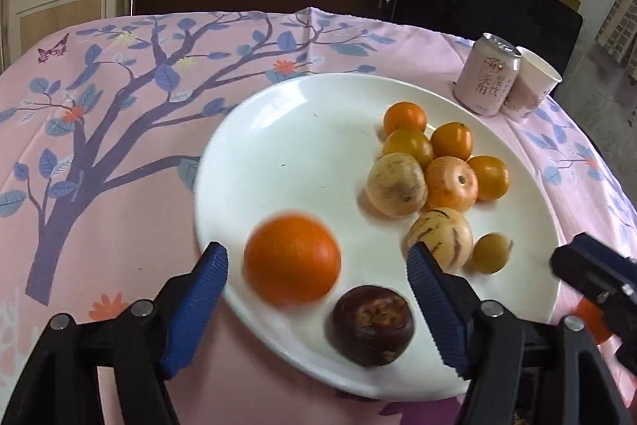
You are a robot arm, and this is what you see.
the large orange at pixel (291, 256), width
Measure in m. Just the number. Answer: 0.043
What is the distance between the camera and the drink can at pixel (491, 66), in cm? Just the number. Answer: 29.3
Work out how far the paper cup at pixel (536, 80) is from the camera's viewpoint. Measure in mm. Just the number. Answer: 293
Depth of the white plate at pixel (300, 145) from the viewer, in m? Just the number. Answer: 0.232
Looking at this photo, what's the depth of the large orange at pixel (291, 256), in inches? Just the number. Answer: 4.7
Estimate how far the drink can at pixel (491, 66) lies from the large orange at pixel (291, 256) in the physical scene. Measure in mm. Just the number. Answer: 309
